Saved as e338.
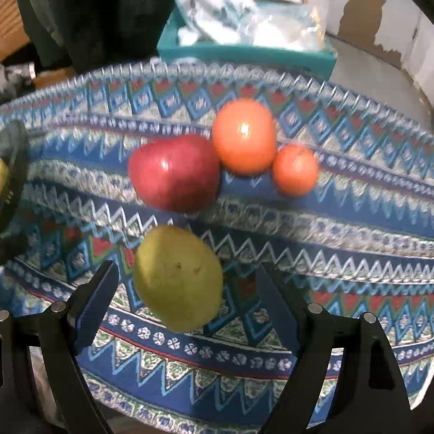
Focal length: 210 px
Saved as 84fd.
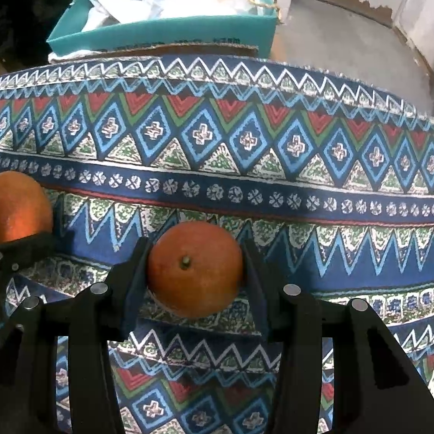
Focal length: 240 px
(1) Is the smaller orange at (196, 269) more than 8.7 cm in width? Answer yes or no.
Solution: no
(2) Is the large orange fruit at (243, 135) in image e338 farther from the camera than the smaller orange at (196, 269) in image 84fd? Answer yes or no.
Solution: yes
